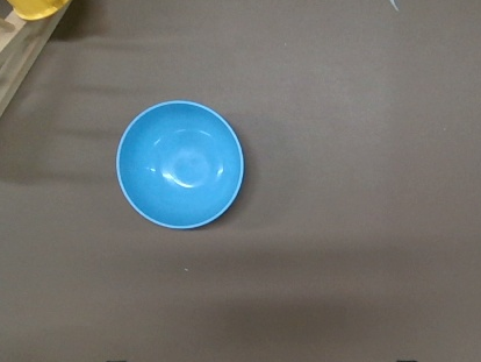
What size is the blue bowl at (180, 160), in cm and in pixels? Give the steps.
Actual span ≈ 13.6 cm
Opposite edges: (135, 119), (225, 210)
Apparent span = √((225 − 135)² + (210 − 119)²) = 128 px
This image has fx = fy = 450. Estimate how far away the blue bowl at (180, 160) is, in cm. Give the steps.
Distance from the camera = focal length × actual span / apparent span = 450 × 13.6 / 128 = 47.8 cm
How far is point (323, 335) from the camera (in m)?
0.55
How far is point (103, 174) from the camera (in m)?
0.53
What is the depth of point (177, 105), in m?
0.48
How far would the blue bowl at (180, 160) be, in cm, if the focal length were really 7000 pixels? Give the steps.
Distance from the camera = focal length × actual span / apparent span = 7000 × 13.6 / 128 = 743.8 cm
